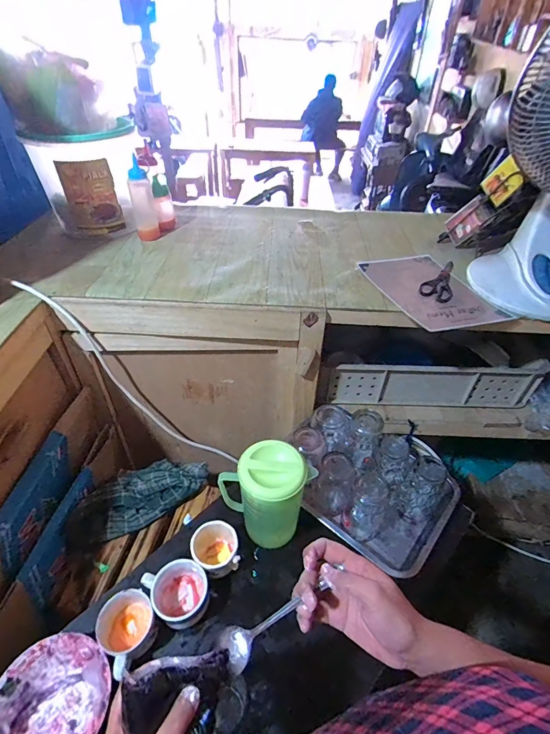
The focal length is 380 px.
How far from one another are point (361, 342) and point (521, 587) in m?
1.25

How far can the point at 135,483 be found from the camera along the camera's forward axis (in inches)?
34.92

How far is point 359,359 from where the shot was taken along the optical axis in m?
1.09

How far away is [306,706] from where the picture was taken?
1.828ft

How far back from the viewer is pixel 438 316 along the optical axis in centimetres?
75.8

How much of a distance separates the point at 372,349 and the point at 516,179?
49.8 cm

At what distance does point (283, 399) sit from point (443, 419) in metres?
0.44

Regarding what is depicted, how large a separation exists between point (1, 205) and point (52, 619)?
1067 millimetres

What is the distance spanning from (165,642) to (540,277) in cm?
99.9

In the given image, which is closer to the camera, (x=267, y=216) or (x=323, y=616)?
(x=323, y=616)

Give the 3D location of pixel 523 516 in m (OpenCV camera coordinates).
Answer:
(0.917, 0.552, 1.388)

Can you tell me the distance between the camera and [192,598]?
63.7 cm

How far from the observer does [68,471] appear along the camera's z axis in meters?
0.81

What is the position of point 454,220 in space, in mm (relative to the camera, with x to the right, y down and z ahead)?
(469, -381, 981)

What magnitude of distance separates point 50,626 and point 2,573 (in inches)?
6.82

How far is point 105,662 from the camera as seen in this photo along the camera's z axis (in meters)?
0.53

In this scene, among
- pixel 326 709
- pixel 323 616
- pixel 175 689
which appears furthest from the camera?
pixel 326 709

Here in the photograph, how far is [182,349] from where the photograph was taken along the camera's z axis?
2.842 ft

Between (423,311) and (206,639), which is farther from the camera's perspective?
(423,311)

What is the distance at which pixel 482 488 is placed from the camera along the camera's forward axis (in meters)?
1.43

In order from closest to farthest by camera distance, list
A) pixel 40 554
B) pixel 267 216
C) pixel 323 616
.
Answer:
pixel 323 616, pixel 40 554, pixel 267 216

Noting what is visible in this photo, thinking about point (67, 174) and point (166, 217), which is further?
point (166, 217)

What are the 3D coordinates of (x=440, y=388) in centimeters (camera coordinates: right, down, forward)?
(44.2, 5.8, 100.6)
